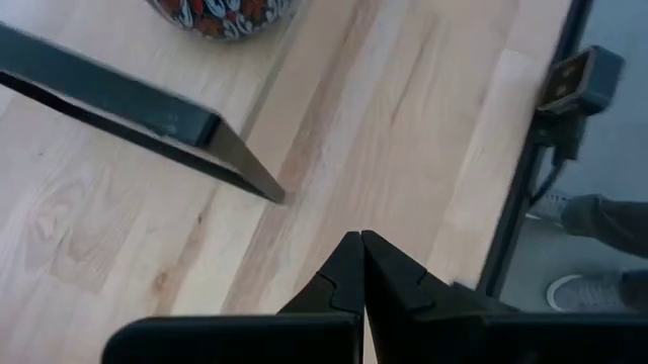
Operator: What's the range from the camera to pixel (100, 92)? (Unit: meters)
Robot: Maybe 0.097m.
Operator: What is the Euclidean distance between pixel (477, 83) and pixel (409, 180)? (Unit: meters)
Robot: approx 0.110m
Operator: depth from camera for pixel (396, 41)
(Unit: meters)
Robot: That's 0.297m.
Operator: Depth to pixel (409, 180), please. (Unit: meters)
Robot: That's 0.281m.
Operator: Guess how far pixel (484, 204) is from the lens. (Unit: meters)
Robot: Estimated at 0.281m.
Operator: what depth is pixel (73, 201) at
(Unit: meters)
Robot: The depth is 0.272m.
Operator: dist pixel (100, 92) to pixel (73, 201)? (Unit: meters)
Robot: Somewhere around 0.231m.
